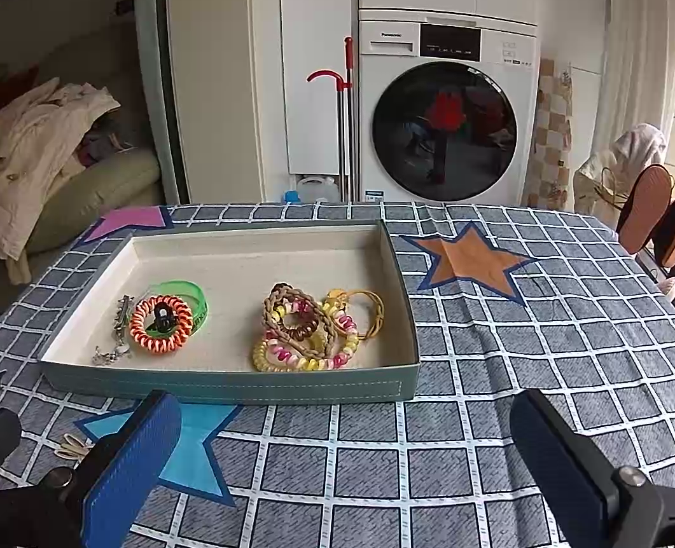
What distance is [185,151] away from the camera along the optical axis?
1107 mm

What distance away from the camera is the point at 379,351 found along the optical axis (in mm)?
293

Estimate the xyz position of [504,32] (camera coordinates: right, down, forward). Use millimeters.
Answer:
(531, -778, 997)

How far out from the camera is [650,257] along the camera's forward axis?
2.683 ft

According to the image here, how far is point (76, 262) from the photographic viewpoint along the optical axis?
1.424 ft

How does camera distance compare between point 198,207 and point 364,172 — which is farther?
point 364,172

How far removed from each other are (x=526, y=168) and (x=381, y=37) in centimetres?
67.5

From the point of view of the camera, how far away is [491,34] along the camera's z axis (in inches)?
39.74

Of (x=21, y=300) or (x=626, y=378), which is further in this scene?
(x=21, y=300)

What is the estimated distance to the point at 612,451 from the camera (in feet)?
0.644

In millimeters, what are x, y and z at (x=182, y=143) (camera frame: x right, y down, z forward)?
(-477, -403, 1091)

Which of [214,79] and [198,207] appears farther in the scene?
[214,79]

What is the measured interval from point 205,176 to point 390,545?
115.7cm

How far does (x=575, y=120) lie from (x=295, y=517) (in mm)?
1542

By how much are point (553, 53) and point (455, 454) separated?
146.5 cm

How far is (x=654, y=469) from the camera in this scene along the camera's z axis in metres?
0.175

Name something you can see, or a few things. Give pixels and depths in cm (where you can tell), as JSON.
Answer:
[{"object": "table", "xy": [418, 484], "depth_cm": 20.1}, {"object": "orange coil hair tie", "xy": [161, 323]}, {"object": "beige hair clip", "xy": [72, 446], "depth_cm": 21.1}, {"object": "shallow teal tray", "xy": [228, 389], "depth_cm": 24.2}]

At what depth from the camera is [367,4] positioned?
102.8 cm
